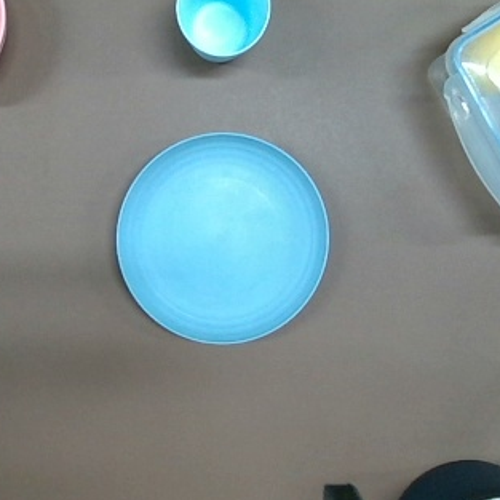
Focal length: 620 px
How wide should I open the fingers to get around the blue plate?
~20.3 cm
